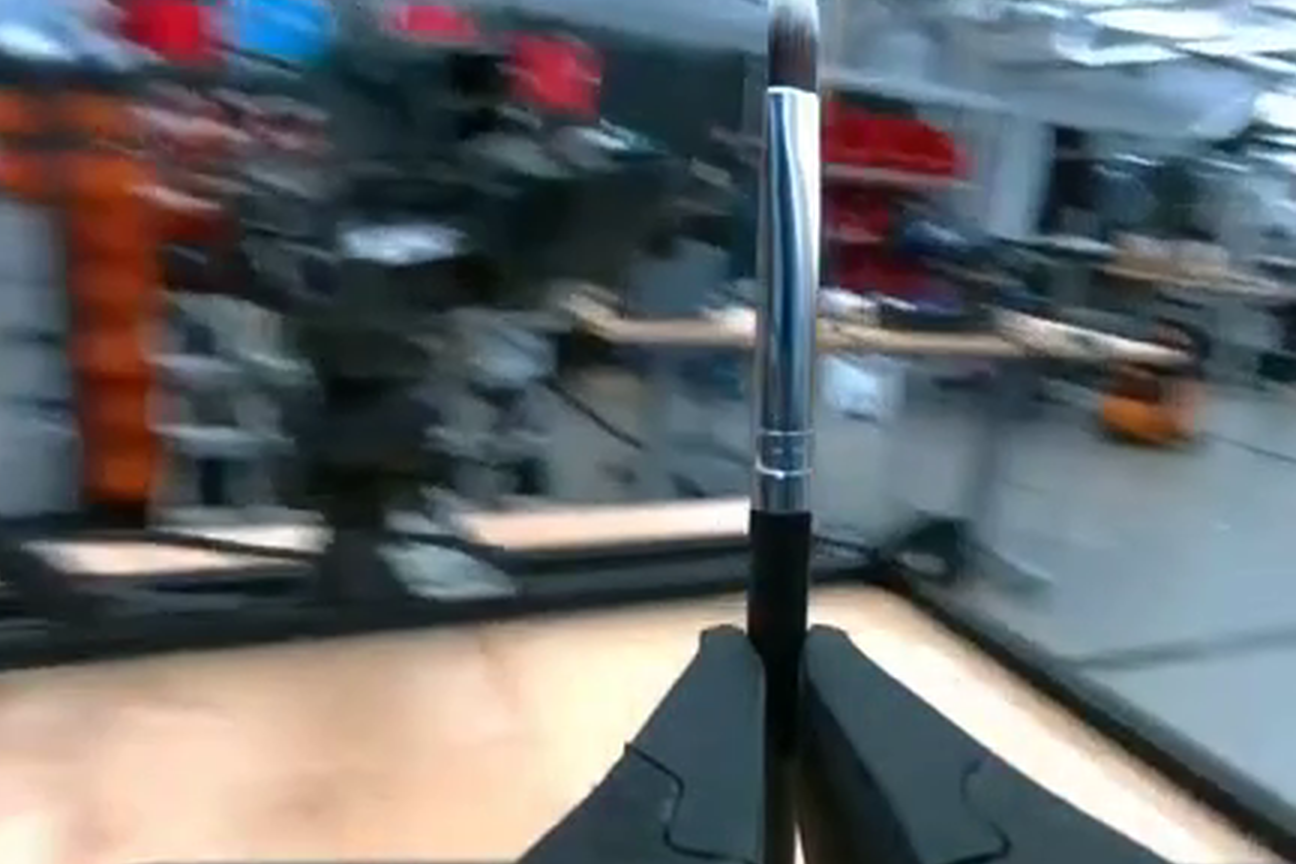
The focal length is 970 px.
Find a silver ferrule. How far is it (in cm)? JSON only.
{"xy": [787, 181], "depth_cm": 9.5}
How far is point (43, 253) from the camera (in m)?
2.101
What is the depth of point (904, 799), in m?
0.067
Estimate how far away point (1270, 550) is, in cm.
350.5
